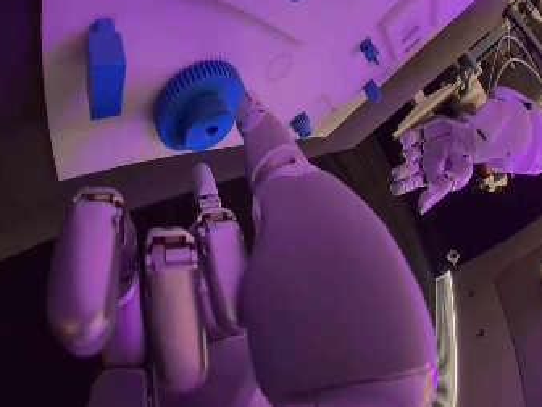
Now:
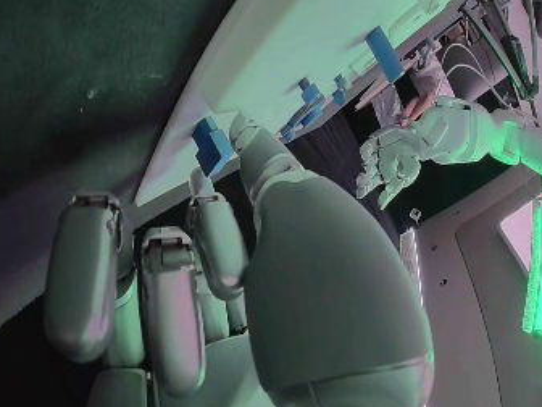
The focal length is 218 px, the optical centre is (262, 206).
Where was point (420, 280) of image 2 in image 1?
[454, 327]
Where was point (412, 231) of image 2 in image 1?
[448, 276]
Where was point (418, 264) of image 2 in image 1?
[453, 310]
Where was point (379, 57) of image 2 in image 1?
out of view
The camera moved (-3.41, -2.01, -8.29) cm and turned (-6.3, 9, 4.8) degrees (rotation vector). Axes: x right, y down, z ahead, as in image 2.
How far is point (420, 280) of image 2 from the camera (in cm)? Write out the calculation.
Match in image 1: (454, 327)
Lens distortion: too large to triangulate
Estimated depth ≈ 203.1 cm
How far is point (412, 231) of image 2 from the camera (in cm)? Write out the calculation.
Match in image 1: (448, 276)
Lens distortion: too large to triangulate
Estimated depth ≈ 274.5 cm
